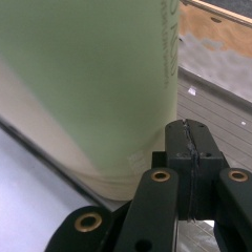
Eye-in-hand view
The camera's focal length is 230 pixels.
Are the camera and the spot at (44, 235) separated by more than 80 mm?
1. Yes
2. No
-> 1
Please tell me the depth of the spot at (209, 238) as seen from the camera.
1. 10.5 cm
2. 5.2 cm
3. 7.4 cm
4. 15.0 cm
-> 4
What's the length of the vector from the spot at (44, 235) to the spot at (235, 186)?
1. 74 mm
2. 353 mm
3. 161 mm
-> 3
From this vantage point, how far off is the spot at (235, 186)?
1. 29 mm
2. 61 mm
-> 2
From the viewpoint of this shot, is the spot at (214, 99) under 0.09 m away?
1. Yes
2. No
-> 2
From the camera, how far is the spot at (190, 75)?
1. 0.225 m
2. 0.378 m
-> 1
